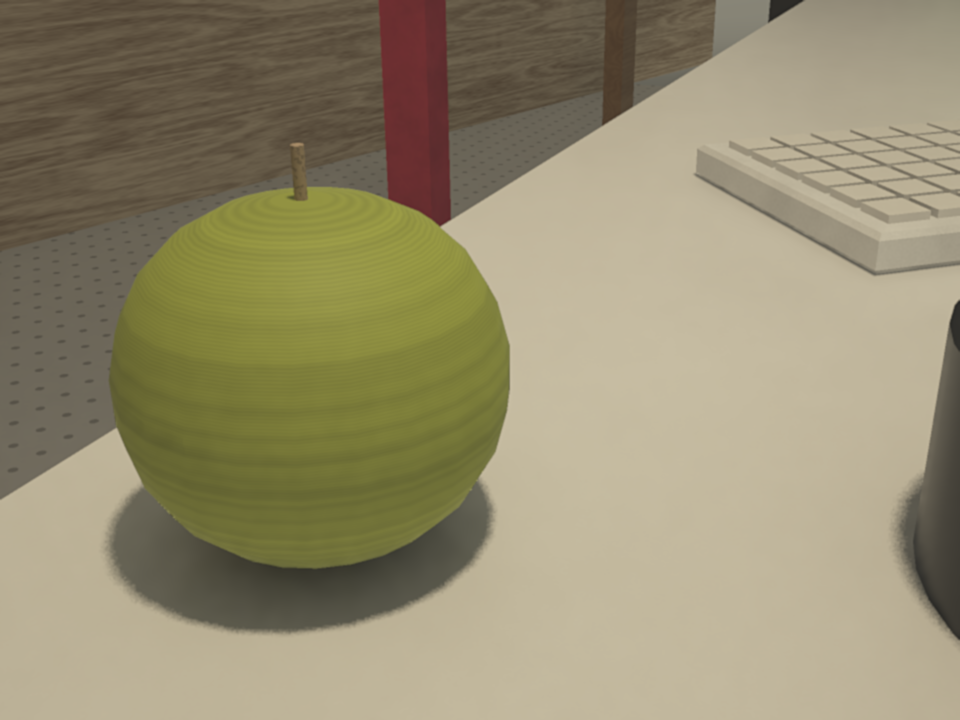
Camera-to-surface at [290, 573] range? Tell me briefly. 22.7 cm from the camera.
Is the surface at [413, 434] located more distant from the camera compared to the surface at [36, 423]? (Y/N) N
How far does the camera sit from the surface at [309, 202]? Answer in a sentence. It's about 21.1 cm away.
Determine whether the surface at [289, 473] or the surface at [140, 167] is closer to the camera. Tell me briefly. Should be the surface at [289, 473].
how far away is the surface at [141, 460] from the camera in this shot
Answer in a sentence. It's about 20.5 cm away.
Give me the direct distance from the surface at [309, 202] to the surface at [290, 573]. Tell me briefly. Close to 7.3 cm.
